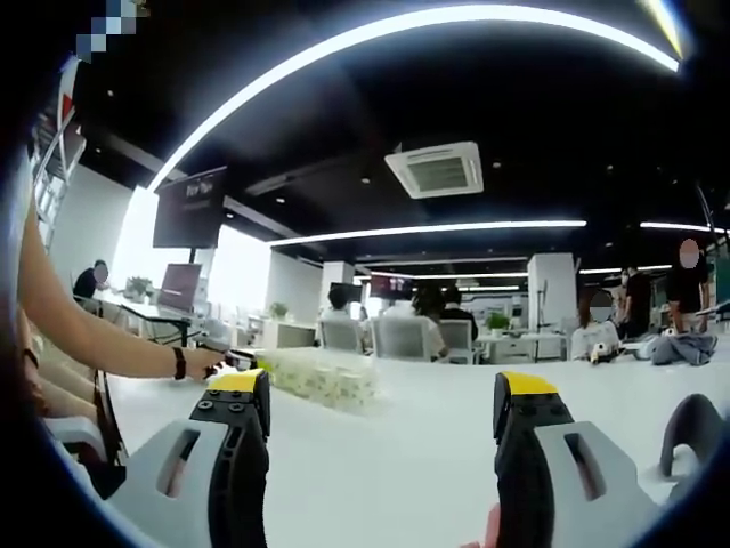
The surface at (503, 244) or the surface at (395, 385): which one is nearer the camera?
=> the surface at (395, 385)
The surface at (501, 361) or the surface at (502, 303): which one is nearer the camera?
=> the surface at (501, 361)
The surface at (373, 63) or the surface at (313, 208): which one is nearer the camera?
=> the surface at (373, 63)
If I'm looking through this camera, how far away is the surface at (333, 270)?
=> 6.26 m
